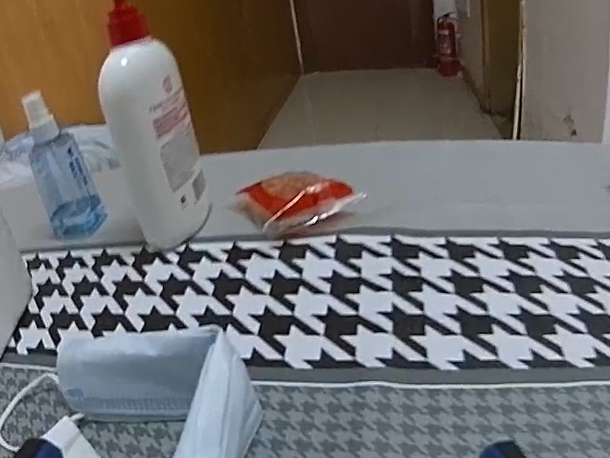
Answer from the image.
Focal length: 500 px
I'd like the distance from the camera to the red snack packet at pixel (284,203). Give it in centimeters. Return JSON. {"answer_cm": 33.3}
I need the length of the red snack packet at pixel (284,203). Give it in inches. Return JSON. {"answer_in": 3.0}
